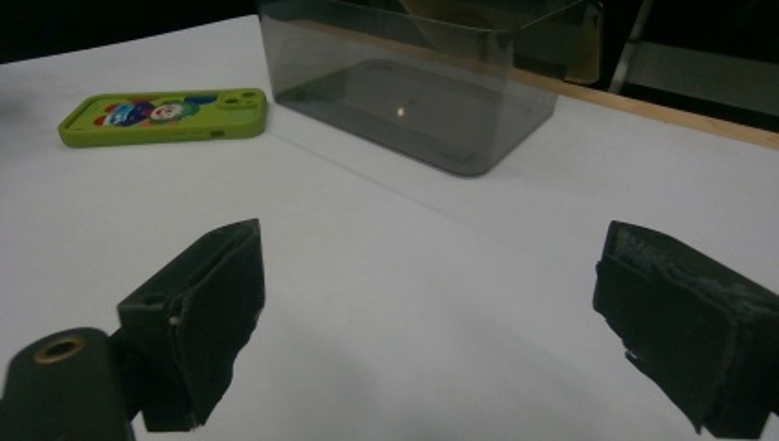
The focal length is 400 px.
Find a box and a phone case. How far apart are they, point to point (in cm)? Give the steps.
Box: pixel (390, 68), depth ≈ 27.3 cm
Phone case: pixel (188, 114), depth ≈ 32.8 cm
Offset across the image ≈ 16.7 cm
Depth offset = 32.8 - 27.3 = 5.5 cm
Total distance = √(offset across the image² + depth offset²) = √(16.7² + 5.5²) = 17.6 cm
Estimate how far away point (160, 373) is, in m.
0.063
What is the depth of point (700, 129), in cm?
35.1
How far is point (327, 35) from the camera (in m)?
0.293
